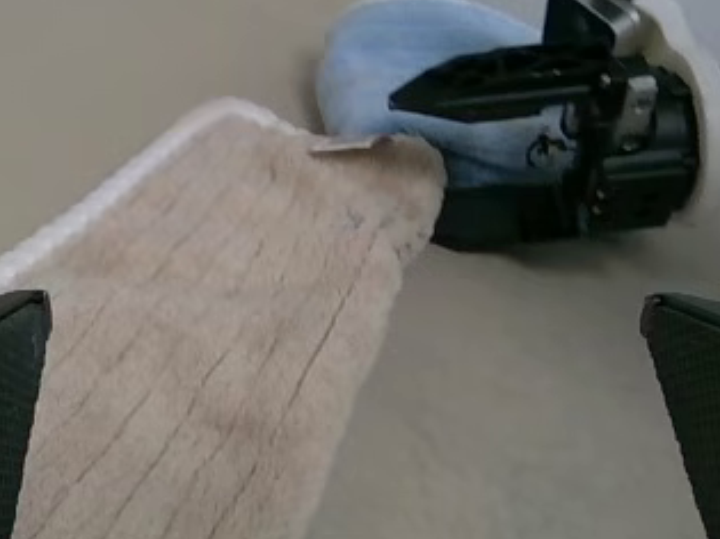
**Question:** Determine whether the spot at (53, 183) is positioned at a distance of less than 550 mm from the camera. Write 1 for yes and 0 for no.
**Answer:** 1

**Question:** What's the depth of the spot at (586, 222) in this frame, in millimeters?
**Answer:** ~326 mm

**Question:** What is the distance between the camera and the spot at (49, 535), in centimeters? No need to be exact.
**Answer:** ~18 cm

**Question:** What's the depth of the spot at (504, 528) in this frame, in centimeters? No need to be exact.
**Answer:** ~23 cm

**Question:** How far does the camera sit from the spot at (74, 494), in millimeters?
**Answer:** ~187 mm

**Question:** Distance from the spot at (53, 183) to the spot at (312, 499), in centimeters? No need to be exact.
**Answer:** ~14 cm

